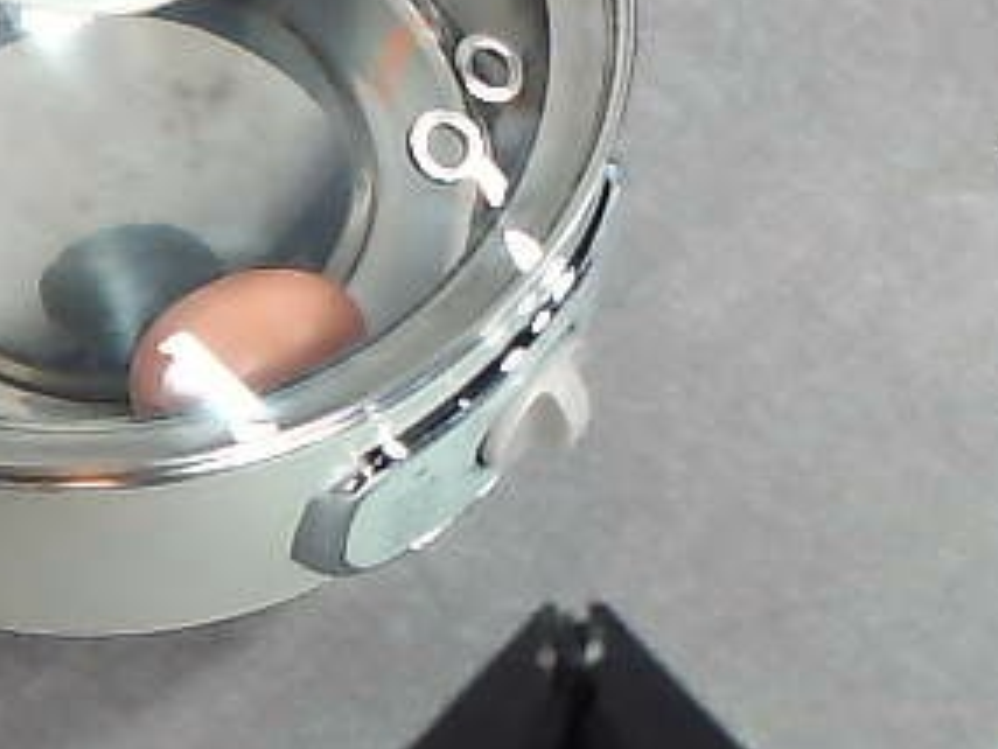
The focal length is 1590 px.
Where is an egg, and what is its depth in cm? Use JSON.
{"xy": [260, 327], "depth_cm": 38.9}
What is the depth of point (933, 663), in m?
0.47
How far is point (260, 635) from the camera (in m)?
0.43
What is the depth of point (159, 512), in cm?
31.8
